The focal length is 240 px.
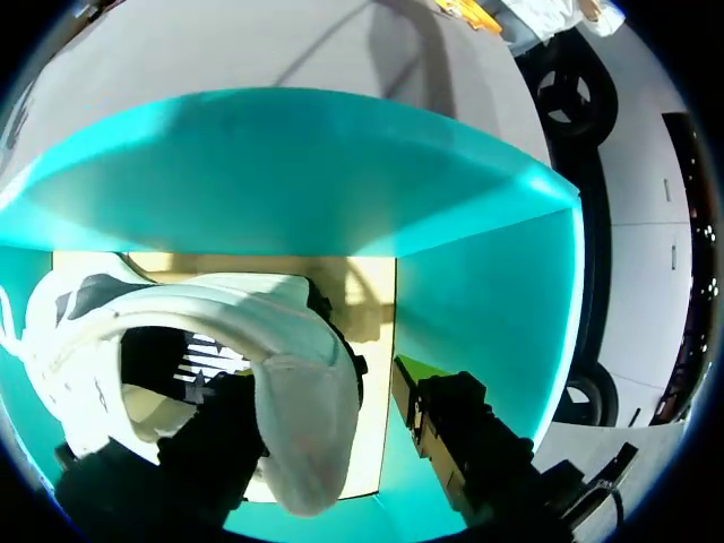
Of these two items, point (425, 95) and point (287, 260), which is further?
point (425, 95)

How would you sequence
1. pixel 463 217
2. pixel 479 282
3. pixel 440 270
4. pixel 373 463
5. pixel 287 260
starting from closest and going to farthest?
1. pixel 463 217
2. pixel 479 282
3. pixel 440 270
4. pixel 287 260
5. pixel 373 463

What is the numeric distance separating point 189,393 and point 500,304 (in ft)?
0.523

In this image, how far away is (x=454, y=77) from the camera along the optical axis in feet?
0.639

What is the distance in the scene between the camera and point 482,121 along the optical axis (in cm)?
20.5

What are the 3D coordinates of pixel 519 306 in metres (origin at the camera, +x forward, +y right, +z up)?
(0.072, 0.060, -0.013)

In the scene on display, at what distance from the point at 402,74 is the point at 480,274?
21.7 centimetres

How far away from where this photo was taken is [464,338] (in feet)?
0.337

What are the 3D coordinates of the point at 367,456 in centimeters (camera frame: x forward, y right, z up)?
(18.0, 1.2, -17.9)

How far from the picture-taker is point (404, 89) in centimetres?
17.9

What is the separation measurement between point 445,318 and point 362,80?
0.686 ft

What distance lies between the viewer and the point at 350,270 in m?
0.170

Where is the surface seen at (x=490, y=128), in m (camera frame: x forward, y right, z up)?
(0.208, 0.157, 0.165)

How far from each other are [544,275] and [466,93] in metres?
0.260

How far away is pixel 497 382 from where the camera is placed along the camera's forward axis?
0.078m

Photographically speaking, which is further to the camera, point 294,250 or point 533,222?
point 294,250

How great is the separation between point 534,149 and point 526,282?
0.309 meters

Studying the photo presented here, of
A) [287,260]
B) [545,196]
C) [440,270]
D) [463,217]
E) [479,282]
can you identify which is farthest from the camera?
[287,260]

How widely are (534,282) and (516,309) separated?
13mm

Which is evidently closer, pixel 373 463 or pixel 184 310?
pixel 184 310

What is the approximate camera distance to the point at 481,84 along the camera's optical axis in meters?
0.207

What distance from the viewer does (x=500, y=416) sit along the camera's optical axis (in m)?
0.072

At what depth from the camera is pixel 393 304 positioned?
0.591 ft
